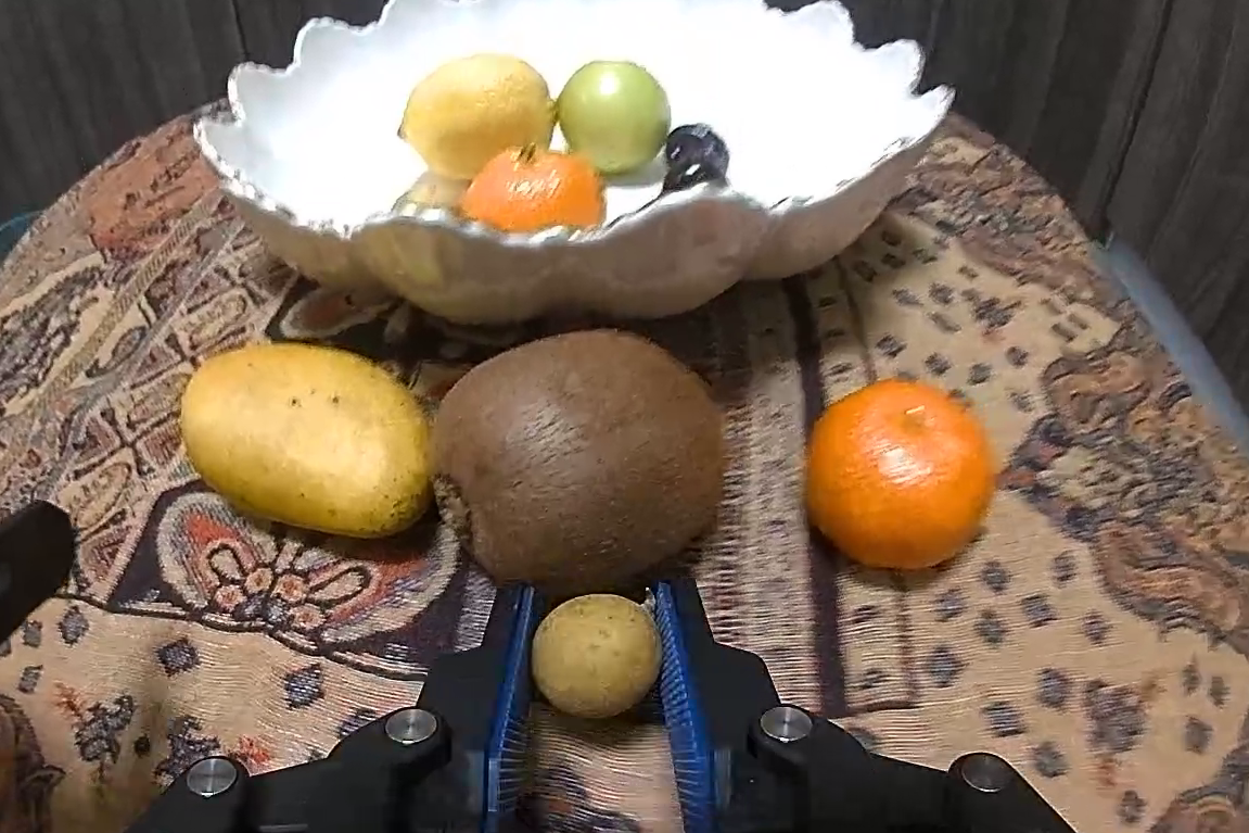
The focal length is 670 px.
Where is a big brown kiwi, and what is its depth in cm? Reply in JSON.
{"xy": [582, 459], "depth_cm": 12.3}
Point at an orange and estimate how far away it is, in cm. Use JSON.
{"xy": [900, 470], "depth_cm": 13.1}
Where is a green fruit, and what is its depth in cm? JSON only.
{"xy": [614, 115], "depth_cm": 23.5}
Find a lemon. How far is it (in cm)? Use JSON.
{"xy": [479, 112], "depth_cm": 22.6}
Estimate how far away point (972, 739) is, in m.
0.118
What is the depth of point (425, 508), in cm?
15.1
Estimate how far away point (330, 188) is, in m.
0.244
